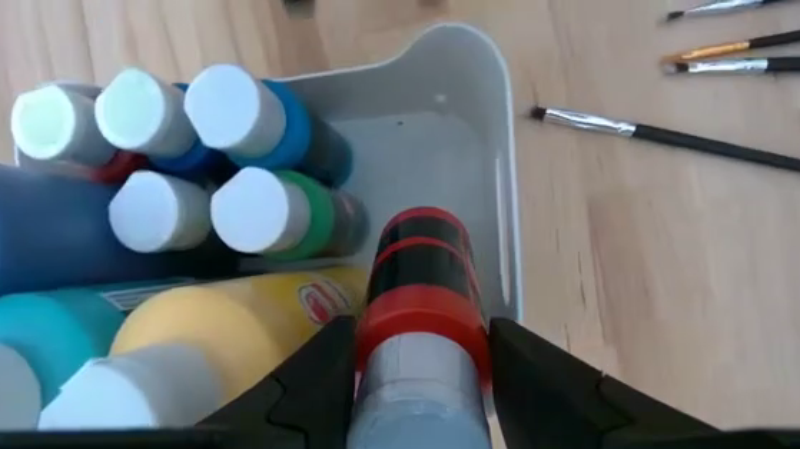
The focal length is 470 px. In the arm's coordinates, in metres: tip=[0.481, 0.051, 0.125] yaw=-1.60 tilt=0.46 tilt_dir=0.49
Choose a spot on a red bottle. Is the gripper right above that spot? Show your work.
Red bottle: pixel (414, 309)
Spot straight below the gripper: (424, 342)
Offset right in the picture: about 0.001 m
Offset up in the picture: about 0.008 m
Picture right, in the arm's axes = (cos(yaw), sin(yaw)) = (cos(-1.60), sin(-1.60)) = (-0.029, -1.000)
Picture up, in the arm's axes = (-sin(yaw), cos(yaw)) = (1.000, -0.029)
Move = offset right * picture right + offset up * picture up = 0.001 * (-0.029, -1.000) + 0.008 * (1.000, -0.029) = (0.008, -0.001) m
Target = tip + move = (0.481, 0.051) + (0.008, -0.001) = (0.489, 0.050) m
Length of the move = sqrt(0.008^2 + (-0.001)^2) = 0.008 m
Lined up (within 0.02 m)? 0.008 < 0.02, so yes
